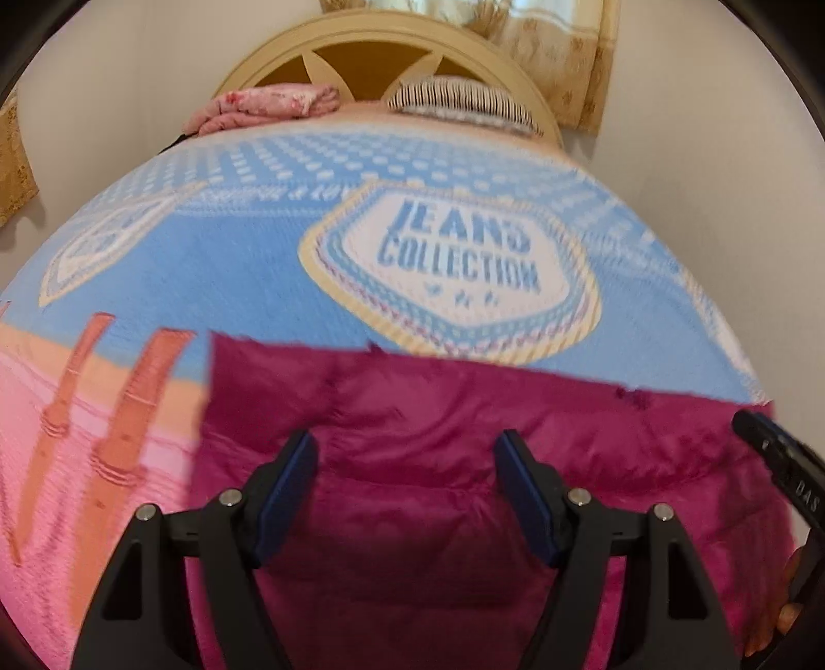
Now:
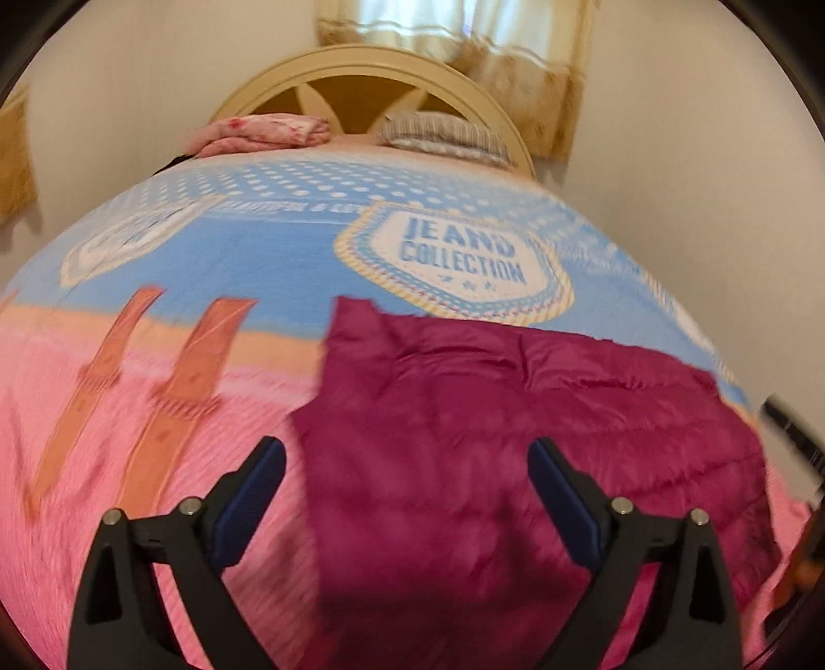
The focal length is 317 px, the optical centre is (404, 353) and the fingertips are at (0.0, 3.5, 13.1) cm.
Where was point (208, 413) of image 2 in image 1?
[136, 483]
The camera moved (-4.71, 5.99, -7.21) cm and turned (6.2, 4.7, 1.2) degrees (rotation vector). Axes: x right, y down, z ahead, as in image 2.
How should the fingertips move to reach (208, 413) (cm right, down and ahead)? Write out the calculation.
Match in image 1: (136, 483)
Lens distortion: too large to triangulate
Depth ≈ 18.4 cm
Right of the camera ≈ -13.3 cm
Down from the camera ≈ 4.1 cm
From the fingertips = (right, down, depth) - fingertips = (-13.3, 4.1, 18.4) - (0.0, 3.5, 13.1) = (-13.3, 0.6, 5.3) cm
Is that point where the fingertips would close? no
